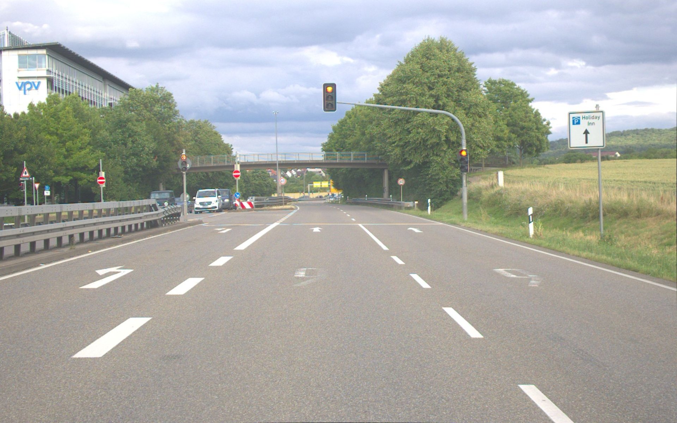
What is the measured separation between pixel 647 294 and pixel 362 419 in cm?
1040

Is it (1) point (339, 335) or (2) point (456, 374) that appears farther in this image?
(1) point (339, 335)

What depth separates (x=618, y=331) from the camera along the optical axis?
12819 millimetres

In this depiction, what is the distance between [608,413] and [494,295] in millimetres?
8844

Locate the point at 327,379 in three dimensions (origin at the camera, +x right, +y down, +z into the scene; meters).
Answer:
(-0.07, 1.34, 9.50)

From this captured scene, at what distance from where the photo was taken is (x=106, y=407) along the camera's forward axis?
830 centimetres

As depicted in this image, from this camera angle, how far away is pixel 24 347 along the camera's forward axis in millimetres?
11376

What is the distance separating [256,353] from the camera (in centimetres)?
1090

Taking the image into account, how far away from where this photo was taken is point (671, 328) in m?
13.1

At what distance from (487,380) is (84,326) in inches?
208

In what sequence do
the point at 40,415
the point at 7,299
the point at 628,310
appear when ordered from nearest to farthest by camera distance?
the point at 40,415
the point at 628,310
the point at 7,299

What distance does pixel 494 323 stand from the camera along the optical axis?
44.2 feet

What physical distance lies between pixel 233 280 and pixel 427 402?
1122 centimetres

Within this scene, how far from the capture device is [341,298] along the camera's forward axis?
1624cm

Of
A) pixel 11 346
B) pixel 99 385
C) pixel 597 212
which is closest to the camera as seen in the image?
pixel 99 385

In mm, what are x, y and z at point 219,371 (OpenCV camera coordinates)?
(-956, 1337, 9875)

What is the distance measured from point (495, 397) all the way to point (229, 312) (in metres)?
6.49

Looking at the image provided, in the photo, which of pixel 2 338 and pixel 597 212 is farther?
pixel 597 212

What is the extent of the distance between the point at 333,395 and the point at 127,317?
574 centimetres

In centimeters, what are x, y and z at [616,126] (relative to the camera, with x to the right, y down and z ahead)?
(736, -210, 3167)

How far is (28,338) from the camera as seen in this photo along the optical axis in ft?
39.7

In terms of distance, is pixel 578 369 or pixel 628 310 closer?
pixel 578 369

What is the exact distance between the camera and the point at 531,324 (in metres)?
13.4
